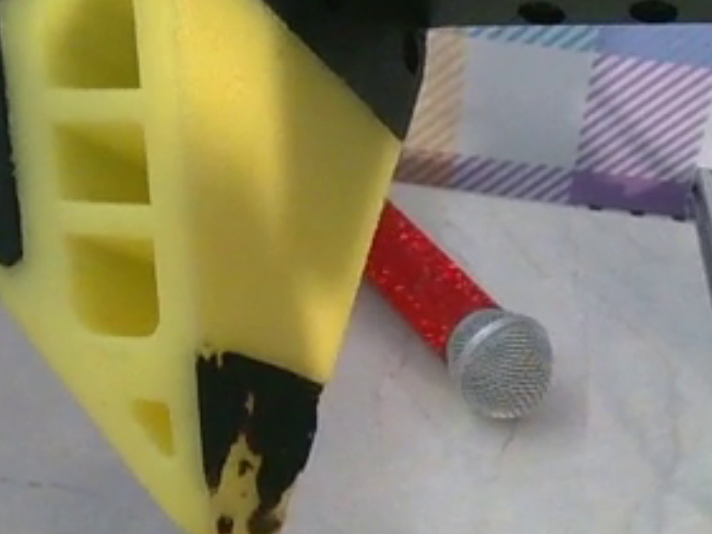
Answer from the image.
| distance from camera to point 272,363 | 11.3 centimetres. |
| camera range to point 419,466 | 44.9 centimetres. |
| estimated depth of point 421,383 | 49.9 centimetres. |
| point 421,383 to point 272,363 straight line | 39.1 centimetres. |
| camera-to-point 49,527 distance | 41.8 centimetres. |
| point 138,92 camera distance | 9.8 centimetres. |
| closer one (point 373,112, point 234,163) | Point 234,163. |
